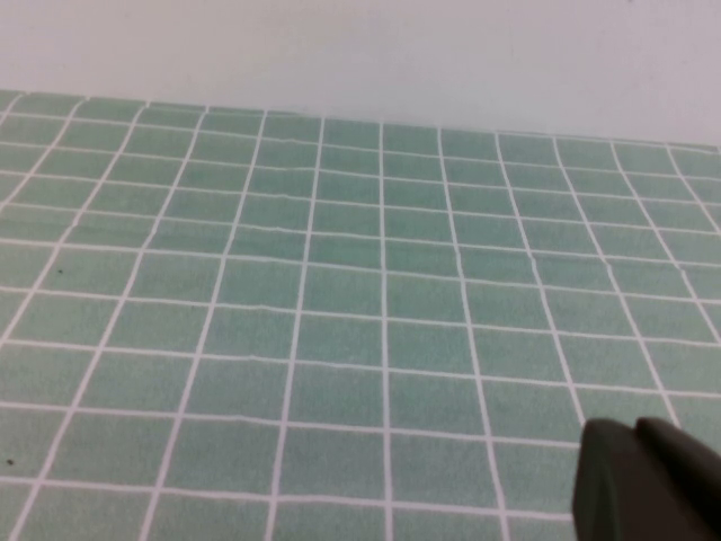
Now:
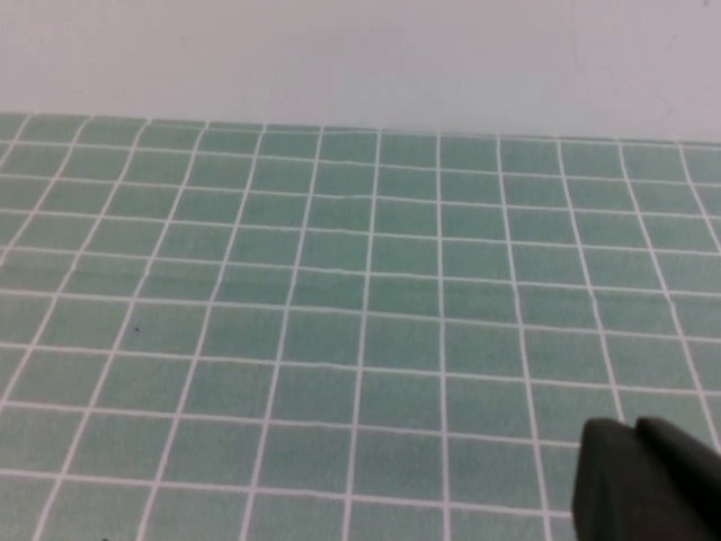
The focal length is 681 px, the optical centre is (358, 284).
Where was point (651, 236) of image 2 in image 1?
[586, 211]
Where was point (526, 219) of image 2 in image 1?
[467, 194]
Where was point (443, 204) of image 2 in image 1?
[385, 179]
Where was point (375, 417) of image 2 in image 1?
[314, 353]
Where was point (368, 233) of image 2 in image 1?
[311, 199]
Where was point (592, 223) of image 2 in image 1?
[530, 200]
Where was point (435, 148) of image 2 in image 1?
[378, 133]
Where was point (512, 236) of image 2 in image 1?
[453, 207]
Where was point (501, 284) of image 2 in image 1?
[443, 245]
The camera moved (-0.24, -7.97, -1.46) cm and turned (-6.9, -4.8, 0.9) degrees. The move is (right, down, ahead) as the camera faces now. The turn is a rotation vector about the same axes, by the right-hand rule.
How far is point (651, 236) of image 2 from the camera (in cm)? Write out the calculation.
In image 1: (586, 211)
Lens distortion: small
Without the rotation = (586, 211) rotated by (6.9, 4.8, -0.9) degrees = (655, 118)
Shift in y = 118 - 236 = -118 px
Pixels from centre = 118 - 284 = -166 px
Depth = (focal length * move down - pixels from centre * move ahead) / shift = (681 * (-7.97) - (-166) * (-1.46)) / (-118) = (-5427.57 - 242.36) / (-118) = -5669.93 / (-118) = 48.1 cm
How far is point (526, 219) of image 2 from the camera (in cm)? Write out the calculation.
In image 1: (467, 194)
Lens distortion: small
Without the rotation = (467, 194) rotated by (6.9, 4.8, -0.9) degrees = (528, 104)
Shift in y = 104 - 219 = -115 px
Pixels from centre = 104 - 284 = -180 px
Depth = (focal length * move down - pixels from centre * move ahead) / shift = (681 * (-7.97) - (-180) * (-1.46)) / (-115) = (-5427.57 - 262.8) / (-115) = -5690.37 / (-115) = 49.5 cm
